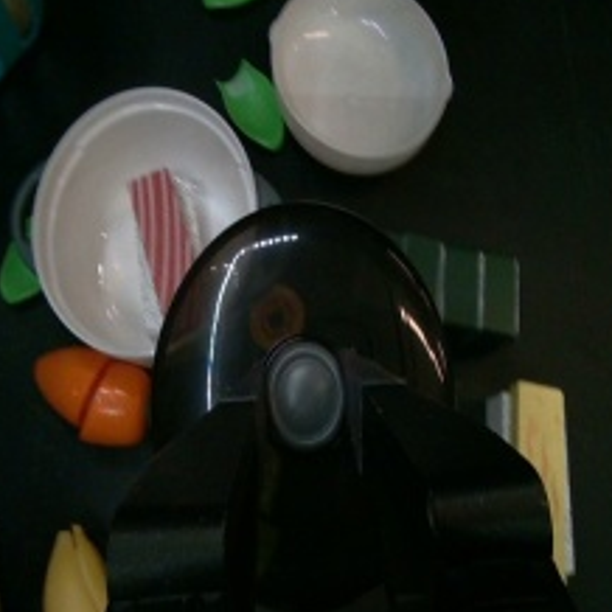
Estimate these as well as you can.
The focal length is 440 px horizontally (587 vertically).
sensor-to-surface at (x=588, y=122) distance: 323 mm.
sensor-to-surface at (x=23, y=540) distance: 238 mm.
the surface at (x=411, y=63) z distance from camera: 307 mm.
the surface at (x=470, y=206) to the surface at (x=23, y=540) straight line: 313 mm.
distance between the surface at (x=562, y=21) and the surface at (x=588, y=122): 68 mm.
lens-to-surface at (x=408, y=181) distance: 302 mm.
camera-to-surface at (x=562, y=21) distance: 342 mm.
